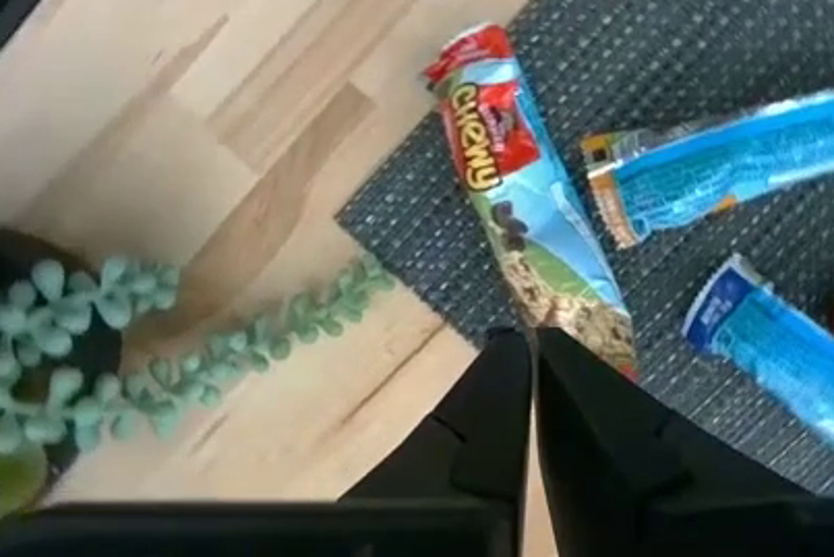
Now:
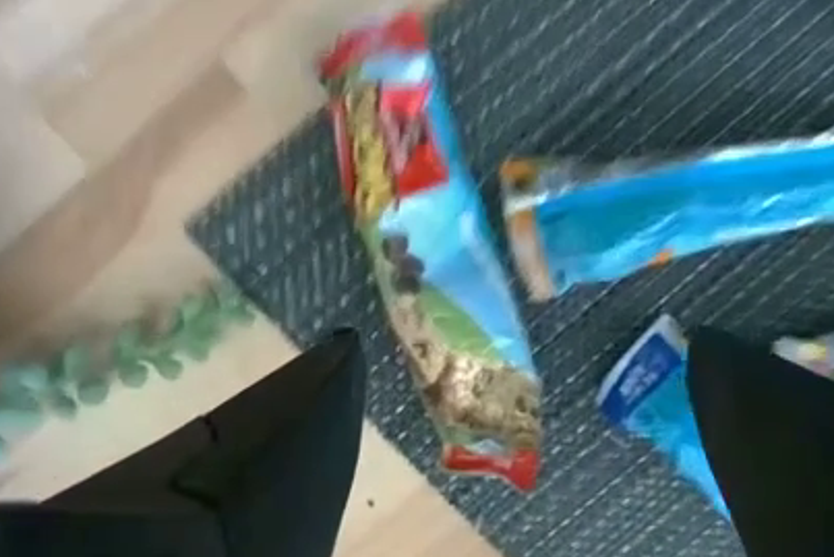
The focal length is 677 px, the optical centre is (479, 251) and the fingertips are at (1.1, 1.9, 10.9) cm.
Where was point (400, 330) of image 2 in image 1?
[511, 280]
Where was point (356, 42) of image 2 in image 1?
[456, 50]
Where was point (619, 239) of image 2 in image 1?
[687, 190]
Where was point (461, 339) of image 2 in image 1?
[562, 282]
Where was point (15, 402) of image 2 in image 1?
[225, 361]
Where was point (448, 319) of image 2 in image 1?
[549, 268]
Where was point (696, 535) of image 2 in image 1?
[784, 445]
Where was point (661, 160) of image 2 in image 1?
[718, 119]
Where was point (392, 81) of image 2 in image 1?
[487, 79]
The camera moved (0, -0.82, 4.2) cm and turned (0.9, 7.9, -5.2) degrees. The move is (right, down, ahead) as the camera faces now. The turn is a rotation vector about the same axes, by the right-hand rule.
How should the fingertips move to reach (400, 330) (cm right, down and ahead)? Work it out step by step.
In image 1: (511, 280)
Lens distortion: small
Without the rotation = (511, 280) rotated by (-0.9, -7.9, 5.2) degrees = (414, 289)
Shift in y = 289 - 330 = -41 px
Pixels from centre = 289 - 251 = 38 px
Depth = (focal length * move down - pixels from centre * move ahead) / shift = (677 * (-0.82) - 38 * 4.2) / (-41) = (-555.14 - 159.6) / (-41) = -714.74 / (-41) = 17.4 cm
Right of the camera = (x - centre x) * depth / focal length = (400 - 479) * 17.4 / 677 = -2.0 cm
Down from the camera = (y - centre y) * depth / focal length = (330 - 251) * 17.4 / 677 = 2.0 cm
From the fingertips = (right, down, depth) - fingertips = (-2.0, 2.0, 17.4) - (1.1, 1.9, 10.9) = (-3.1, 0.1, 6.5) cm
Between the fingers? no
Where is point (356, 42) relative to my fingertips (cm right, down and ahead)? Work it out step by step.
In image 1: (456, 50)
Lens distortion: small
Without the rotation = (456, 50) rotated by (-0.9, -7.9, 5.2) degrees = (380, 54)
Shift in x = 380 - 356 = 24 px
Pixels from centre = 380 - 479 = -99 px
Depth = (focal length * move right - pixels from centre * move ahead) / shift = (677 * 0 - (-99) * 4.2) / 24 = (0 - (-415.8)) / 24 = 415.8 / 24 = 17.3 cm
Right of the camera = (x - centre x) * depth / focal length = (356 - 479) * 17.3 / 677 = -3.1 cm
Down from the camera = (y - centre y) * depth / focal length = (42 - 251) * 17.3 / 677 = -5.3 cm
From the fingertips = (right, down, depth) - fingertips = (-3.1, -5.3, 17.3) - (1.1, 1.9, 10.9) = (-4.2, -7.2, 6.4) cm
Between the fingers? no
